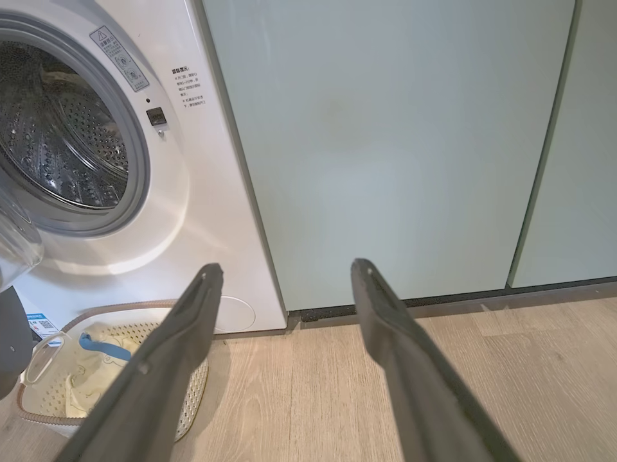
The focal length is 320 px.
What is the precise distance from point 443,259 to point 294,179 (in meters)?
0.302

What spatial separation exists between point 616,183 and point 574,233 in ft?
0.316

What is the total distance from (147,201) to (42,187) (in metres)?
0.243

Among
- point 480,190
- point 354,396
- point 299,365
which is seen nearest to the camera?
point 480,190

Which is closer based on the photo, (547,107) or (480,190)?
(547,107)

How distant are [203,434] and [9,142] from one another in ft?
2.025

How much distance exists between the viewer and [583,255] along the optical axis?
0.569m

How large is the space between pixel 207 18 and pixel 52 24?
0.200 metres

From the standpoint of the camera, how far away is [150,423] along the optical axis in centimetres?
5.9

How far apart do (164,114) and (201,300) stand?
417 mm

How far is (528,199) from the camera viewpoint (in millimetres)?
501

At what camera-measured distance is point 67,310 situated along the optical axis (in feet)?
2.070

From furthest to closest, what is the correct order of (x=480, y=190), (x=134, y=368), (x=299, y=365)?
(x=299, y=365)
(x=480, y=190)
(x=134, y=368)

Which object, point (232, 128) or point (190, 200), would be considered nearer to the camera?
point (232, 128)

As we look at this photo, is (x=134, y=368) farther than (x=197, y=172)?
No

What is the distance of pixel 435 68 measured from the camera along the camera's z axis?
39.0cm

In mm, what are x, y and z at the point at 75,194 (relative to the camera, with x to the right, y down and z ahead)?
(-442, -69, 560)

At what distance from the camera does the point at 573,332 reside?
606mm

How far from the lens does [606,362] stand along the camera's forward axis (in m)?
0.548

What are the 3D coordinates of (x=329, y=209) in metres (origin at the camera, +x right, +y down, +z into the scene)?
(0.032, -0.033, 0.497)

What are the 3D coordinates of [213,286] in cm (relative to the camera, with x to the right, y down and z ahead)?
(-2.8, 1.6, 9.0)

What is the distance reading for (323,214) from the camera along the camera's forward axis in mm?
502

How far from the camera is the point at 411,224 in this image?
51.8cm
